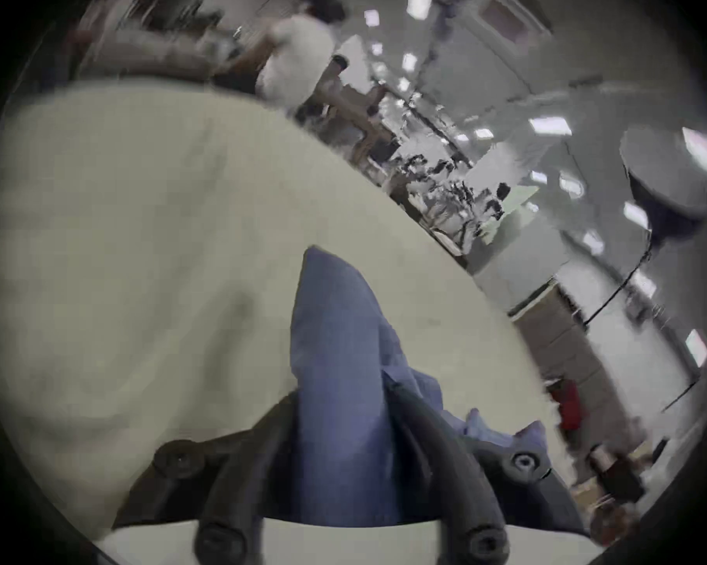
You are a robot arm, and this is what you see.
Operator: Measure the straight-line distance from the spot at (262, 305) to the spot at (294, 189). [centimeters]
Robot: 26.9
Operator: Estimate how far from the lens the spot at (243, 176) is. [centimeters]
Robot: 28.7
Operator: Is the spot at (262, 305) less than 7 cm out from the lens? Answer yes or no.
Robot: no
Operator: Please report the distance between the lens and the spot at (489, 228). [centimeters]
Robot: 316.9
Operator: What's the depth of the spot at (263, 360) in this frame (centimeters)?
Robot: 15.0
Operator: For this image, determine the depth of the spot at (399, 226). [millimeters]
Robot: 708
